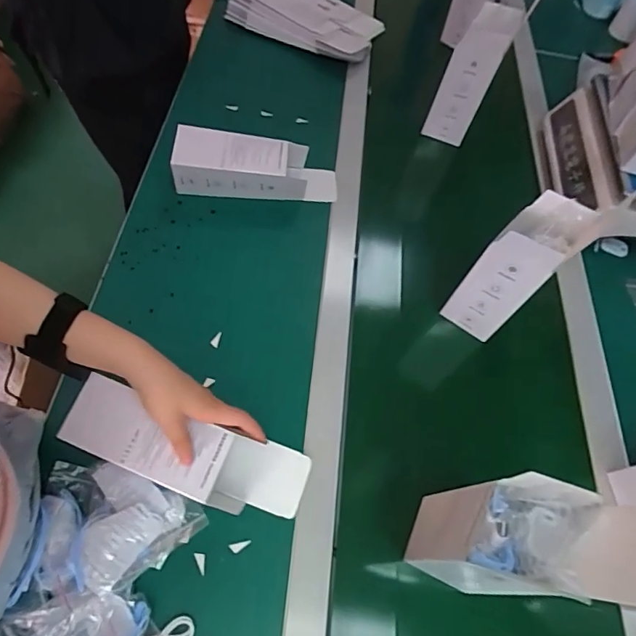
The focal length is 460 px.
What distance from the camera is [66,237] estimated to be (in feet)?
6.443

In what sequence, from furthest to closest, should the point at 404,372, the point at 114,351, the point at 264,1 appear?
the point at 264,1
the point at 404,372
the point at 114,351

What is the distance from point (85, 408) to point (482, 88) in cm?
71.8

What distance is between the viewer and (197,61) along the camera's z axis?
109.4 cm

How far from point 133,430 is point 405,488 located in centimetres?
51.8

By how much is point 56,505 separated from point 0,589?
83 millimetres

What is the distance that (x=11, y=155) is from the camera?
69.61 inches

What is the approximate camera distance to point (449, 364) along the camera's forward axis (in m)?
0.730

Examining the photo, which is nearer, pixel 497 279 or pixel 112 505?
pixel 112 505

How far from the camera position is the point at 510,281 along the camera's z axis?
1.772ft

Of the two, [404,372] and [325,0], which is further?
[325,0]

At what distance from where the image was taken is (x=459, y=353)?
0.716 m

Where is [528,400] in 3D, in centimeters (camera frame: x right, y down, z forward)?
(29.9, 11.8, 68.4)

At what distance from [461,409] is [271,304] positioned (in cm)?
33.7

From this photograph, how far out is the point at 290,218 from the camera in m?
0.707

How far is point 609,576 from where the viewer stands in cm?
31.8

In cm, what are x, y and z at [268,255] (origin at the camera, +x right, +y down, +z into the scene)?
(-7.5, -9.1, 67.5)

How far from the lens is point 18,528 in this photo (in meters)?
0.394

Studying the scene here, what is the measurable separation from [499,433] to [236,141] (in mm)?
579

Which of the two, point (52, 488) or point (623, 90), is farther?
point (623, 90)

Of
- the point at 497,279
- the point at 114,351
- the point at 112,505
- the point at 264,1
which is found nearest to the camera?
the point at 114,351

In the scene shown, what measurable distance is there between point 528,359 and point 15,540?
640 mm

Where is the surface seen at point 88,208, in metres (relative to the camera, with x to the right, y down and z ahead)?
(-1.016, -0.484, 1.964)
